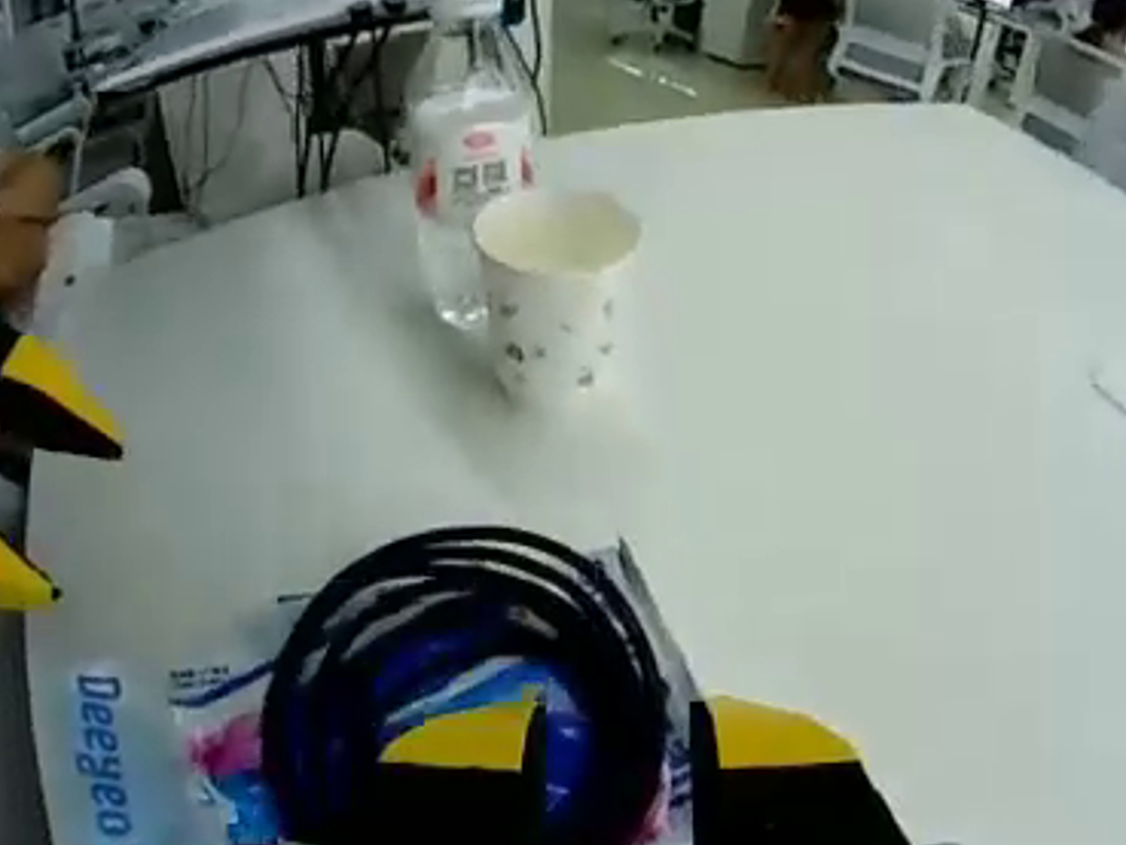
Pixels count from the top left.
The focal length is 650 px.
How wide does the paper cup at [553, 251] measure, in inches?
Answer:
Best guess: 2.0 inches.
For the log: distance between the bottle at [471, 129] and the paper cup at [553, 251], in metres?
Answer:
Best guess: 0.067 metres.
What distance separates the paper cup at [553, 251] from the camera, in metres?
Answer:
It's roughly 0.250 metres from the lens.
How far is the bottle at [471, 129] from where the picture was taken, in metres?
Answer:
It's roughly 0.250 metres from the lens.
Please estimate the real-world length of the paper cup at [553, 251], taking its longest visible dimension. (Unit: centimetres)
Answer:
Around 9.2 centimetres long.
